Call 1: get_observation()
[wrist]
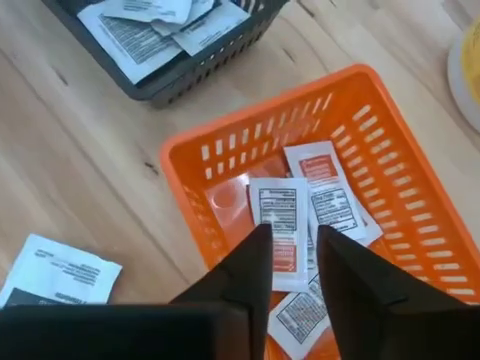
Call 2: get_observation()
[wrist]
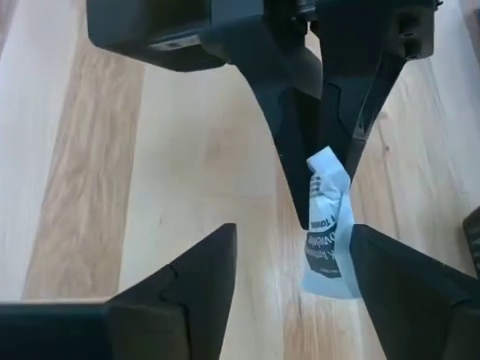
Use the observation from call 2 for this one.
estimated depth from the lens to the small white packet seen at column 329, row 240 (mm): 112
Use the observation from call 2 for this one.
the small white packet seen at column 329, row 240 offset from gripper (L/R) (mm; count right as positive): 12
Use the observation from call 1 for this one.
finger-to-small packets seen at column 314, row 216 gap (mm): 86
